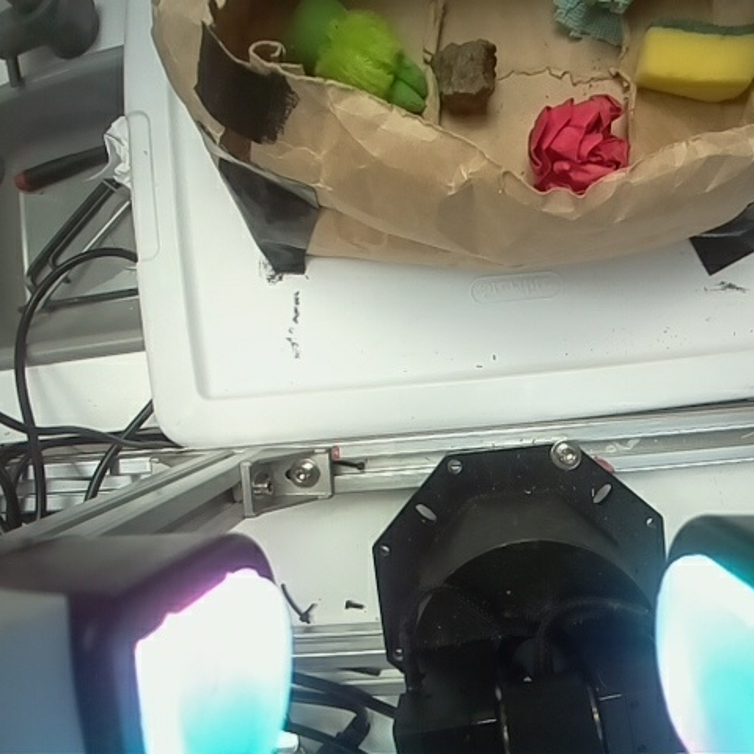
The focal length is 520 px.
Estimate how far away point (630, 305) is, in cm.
28.9
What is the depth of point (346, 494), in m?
0.318
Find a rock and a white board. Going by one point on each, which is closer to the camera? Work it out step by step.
Rock: pixel (465, 73), depth: about 25.2 cm
White board: pixel (528, 338), depth: about 29.1 cm
Depths: 25.2 < 29.1
Closer to the camera: rock
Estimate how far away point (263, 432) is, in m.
0.298
